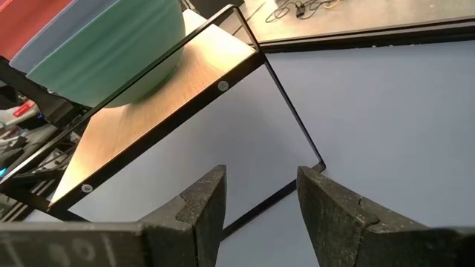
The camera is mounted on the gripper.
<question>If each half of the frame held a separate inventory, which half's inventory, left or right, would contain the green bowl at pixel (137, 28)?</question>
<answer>left</answer>
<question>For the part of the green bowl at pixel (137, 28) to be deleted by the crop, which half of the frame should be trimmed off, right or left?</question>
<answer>left</answer>
